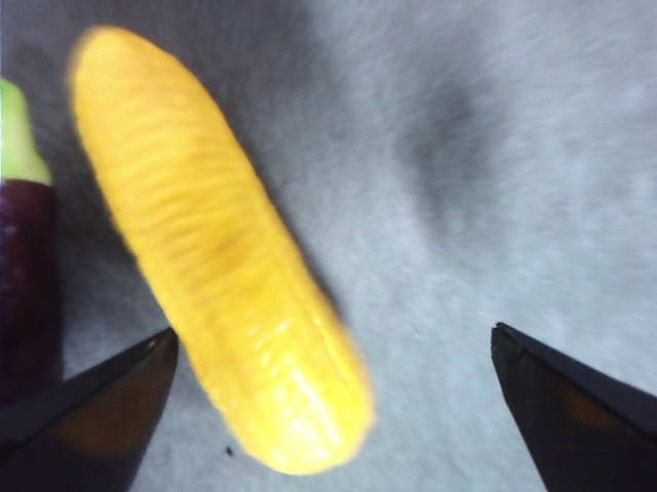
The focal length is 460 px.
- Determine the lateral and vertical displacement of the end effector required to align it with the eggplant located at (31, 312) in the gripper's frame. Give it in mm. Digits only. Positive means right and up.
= (-82, 11)
